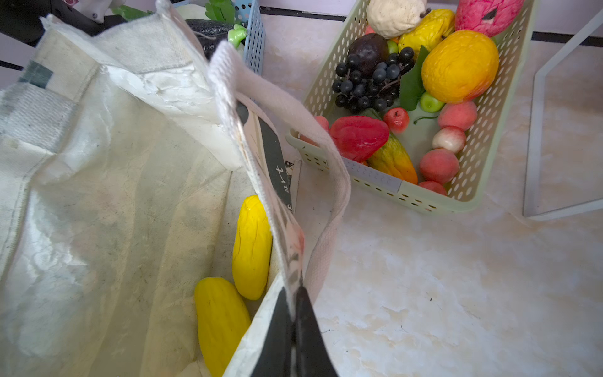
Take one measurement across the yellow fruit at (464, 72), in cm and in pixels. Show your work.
Actual size ≈ 7.0 cm
Edges: (440, 43), (482, 92)
Apparent size = √((482 - 440)² + (92 - 43)²) = 65 px
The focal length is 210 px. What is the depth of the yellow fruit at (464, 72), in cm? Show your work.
Depth = focal length × actual size / apparent size = 210 × 7.0 / 65 = 22.6 cm
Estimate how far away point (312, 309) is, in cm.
7.8
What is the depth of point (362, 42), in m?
0.311
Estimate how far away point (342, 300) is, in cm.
25.9
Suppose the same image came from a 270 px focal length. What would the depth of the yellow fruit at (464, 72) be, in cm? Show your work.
Depth = focal length × actual size / apparent size = 270 × 7.0 / 65 = 29.1 cm
